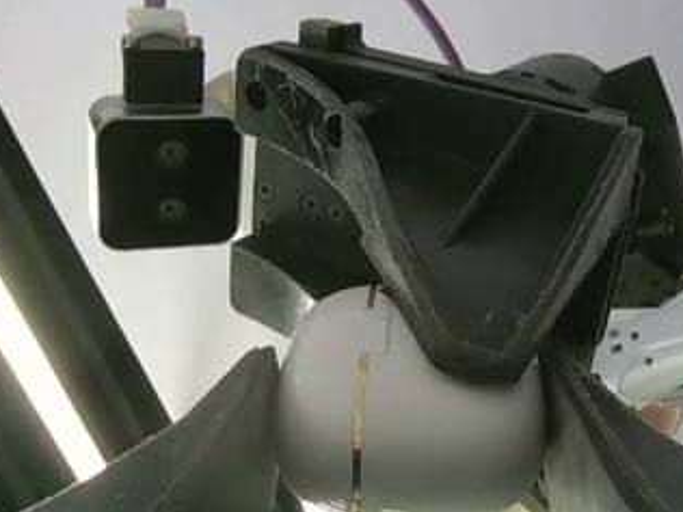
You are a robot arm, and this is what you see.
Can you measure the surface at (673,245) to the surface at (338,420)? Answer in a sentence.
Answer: The straight-line distance between the surface at (673,245) and the surface at (338,420) is 9.0 in.
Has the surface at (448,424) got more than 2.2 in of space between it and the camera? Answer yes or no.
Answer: Yes
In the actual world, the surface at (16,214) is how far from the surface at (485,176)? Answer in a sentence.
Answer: The distance from the surface at (16,214) to the surface at (485,176) is 82.6 in.
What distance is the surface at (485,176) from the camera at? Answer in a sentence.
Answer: Measured from the camera, the surface at (485,176) is 7.3 in away.
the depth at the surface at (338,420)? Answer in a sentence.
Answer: The range from the camera to the surface at (338,420) is 5.2 in.
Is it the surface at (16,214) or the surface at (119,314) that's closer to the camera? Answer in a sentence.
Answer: Of the two, the surface at (16,214) and the surface at (119,314), the one nearest the camera is the surface at (119,314).
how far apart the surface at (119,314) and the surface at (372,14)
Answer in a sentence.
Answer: Going straight from the surface at (119,314) to the surface at (372,14) covers 18.5 in.
